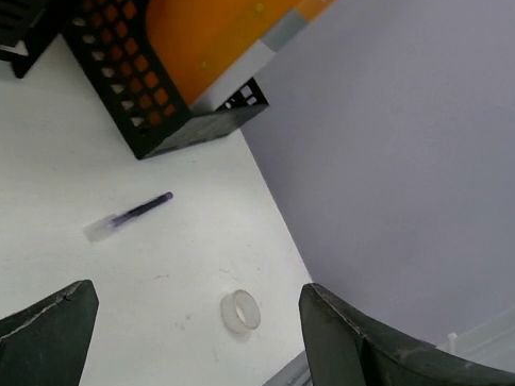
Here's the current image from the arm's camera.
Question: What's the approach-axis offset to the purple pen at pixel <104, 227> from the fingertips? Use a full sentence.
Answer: Along the gripper's pointing direction, the purple pen at pixel <104, 227> lies ahead of the fingertips by 185 mm.

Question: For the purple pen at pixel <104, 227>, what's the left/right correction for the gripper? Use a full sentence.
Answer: Centering the tool tip on the purple pen at pixel <104, 227> calls for a sideways translation of 98 mm left.

